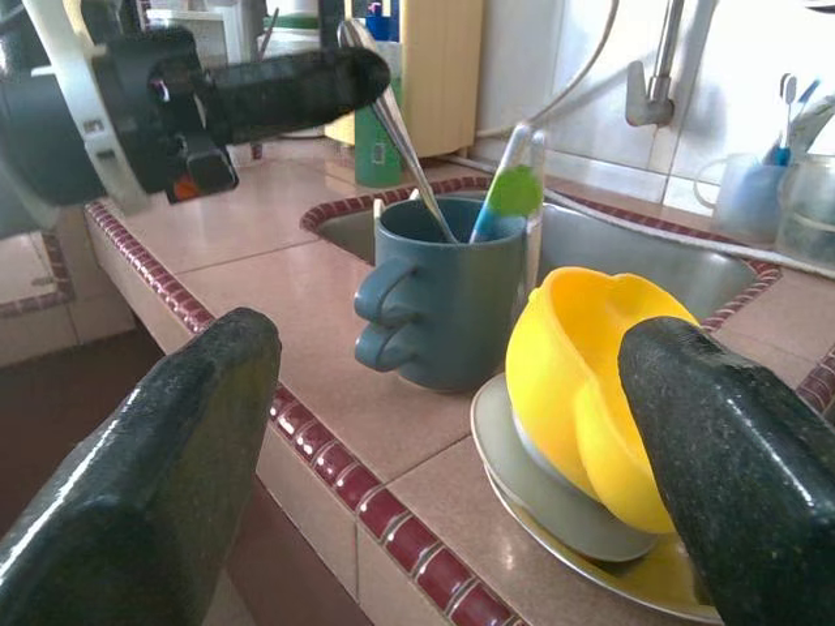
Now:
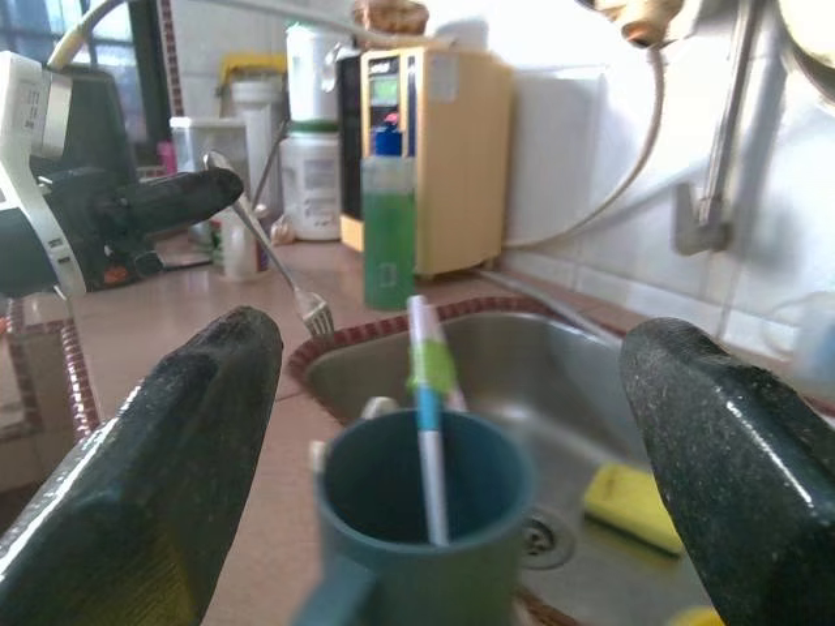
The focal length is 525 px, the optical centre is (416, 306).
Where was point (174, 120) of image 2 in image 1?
[151, 12]
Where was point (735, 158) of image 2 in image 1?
[678, 39]
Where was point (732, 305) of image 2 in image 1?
[673, 172]
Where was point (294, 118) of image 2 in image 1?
[269, 13]
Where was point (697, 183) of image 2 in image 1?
[647, 65]
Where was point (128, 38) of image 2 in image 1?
out of view
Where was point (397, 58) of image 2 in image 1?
out of view
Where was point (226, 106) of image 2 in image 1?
[194, 3]
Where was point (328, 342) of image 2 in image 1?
[331, 210]
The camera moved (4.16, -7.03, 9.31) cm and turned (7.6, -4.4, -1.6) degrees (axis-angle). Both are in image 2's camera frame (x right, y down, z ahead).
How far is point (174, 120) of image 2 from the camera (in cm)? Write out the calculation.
In image 1: (151, 12)
Lens distortion: small
Without the rotation = (151, 12) rotated by (-7.6, 4.4, 1.6) degrees = (221, 99)
Disparity in x = 221 - 174 = 47 px
Pixels from centre = 221 - 416 = -195 px
Depth = (focal length * move right - pixels from centre * move ahead) / disparity = (525 * 4.16 - (-195) * 9.31) / 47 = (2184 - (-1815.45)) / 47 = 3999.45 / 47 = 85.1 cm
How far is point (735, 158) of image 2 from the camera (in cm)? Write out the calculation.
In image 1: (678, 39)
Lens distortion: small
Without the rotation = (678, 39) rotated by (-7.6, 4.4, 1.6) degrees = (720, 120)
Disparity in y = 120 - 158 = -38 px
Pixels from centre = 120 - 306 = -186 px
Depth = (focal length * move down - pixels from centre * move ahead) / disparity = (525 * (-7.03) - (-186) * 9.31) / (-38) = (-3690.75 - (-1731.66)) / (-38) = -1959.09 / (-38) = 51.6 cm
